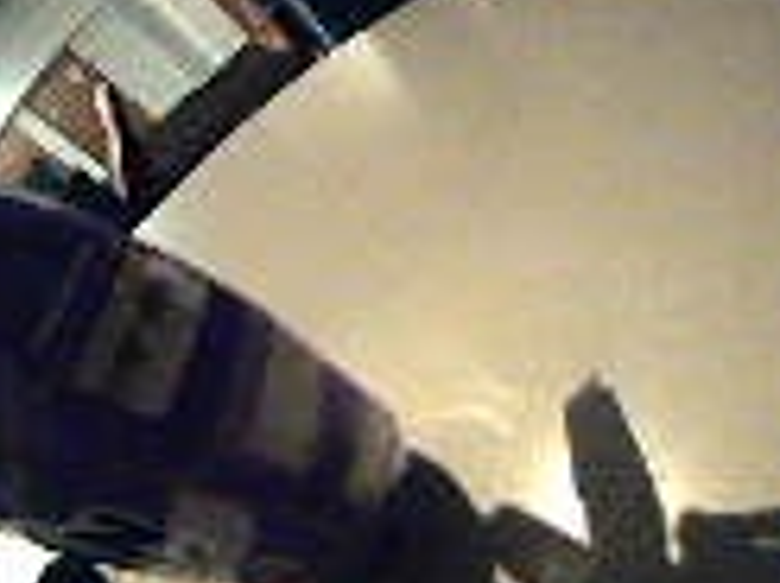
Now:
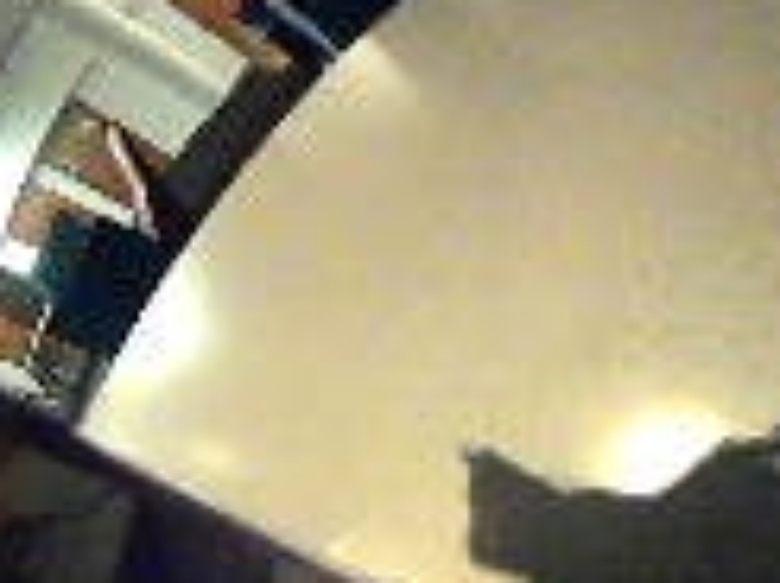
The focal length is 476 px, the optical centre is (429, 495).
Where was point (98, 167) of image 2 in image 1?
[80, 121]
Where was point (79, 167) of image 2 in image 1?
[61, 118]
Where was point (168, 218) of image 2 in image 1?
[139, 180]
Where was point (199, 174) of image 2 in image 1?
[178, 141]
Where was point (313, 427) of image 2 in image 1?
hidden
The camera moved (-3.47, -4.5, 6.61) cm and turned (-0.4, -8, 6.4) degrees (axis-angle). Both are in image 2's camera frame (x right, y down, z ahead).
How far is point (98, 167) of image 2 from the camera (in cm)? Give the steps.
In image 1: (80, 121)
Lens distortion: too large to triangulate
Estimated depth ≈ 318.7 cm
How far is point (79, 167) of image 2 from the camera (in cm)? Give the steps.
In image 1: (61, 118)
Lens distortion: too large to triangulate
Estimated depth ≈ 307.9 cm
